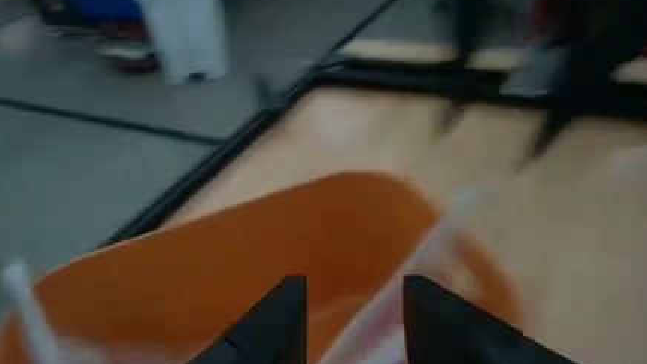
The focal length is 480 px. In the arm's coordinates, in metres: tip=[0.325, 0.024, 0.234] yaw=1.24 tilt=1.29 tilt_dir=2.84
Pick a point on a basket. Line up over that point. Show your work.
Basket: pixel (130, 300)
Going straight down, the gripper lands: below the image
Offset right in the image ≈ -0.151 m
Offset up in the image ≈ 0.157 m
Image right, in the arm's axes = (cos(yaw), sin(yaw)) = (cos(1.24), sin(1.24)) = (0.325, 0.946)
Image up, in the arm's axes = (-sin(yaw), cos(yaw)) = (-0.946, 0.325)
Move = offset right × image right + offset up × image up = -0.151 × (0.325, 0.946) + 0.157 × (-0.946, 0.325) = (-0.198, -0.092) m
New position = tip + move = (0.325, 0.024) + (-0.198, -0.092) = (0.127, -0.068) m
Distance to move = √((-0.198)² + (-0.092)²) = 0.218 m
Lined up before the move (within 0.02 m)? 0.218 ≥ 0.02, so no
